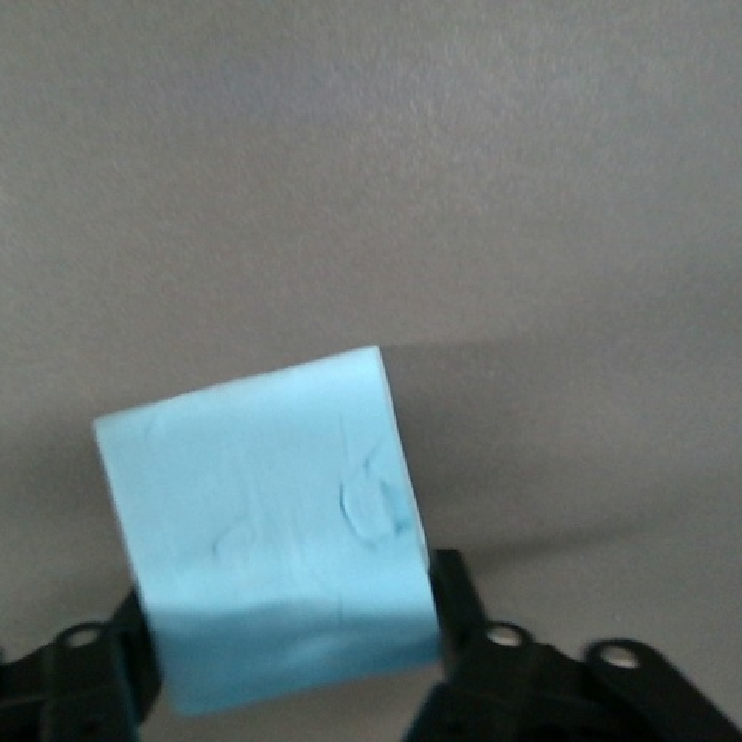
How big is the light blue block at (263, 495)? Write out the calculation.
Real size ~ 6.7 cm
Edge pixels: (235, 382), (311, 685)
Size in pixels = sqrt((311 - 235)**2 + (685 - 382)**2) = 312 px
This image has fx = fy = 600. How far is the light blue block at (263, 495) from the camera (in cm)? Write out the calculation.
Distance from the camera = focal length * real size / size in pixels = 600 * 6.7 / 312 = 12.9 cm
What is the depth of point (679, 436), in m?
0.177
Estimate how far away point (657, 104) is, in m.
0.161
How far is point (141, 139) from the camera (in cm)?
16.4
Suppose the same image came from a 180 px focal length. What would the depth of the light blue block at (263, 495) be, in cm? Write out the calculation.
Distance from the camera = focal length * real size / size in pixels = 180 * 6.7 / 312 = 3.9 cm
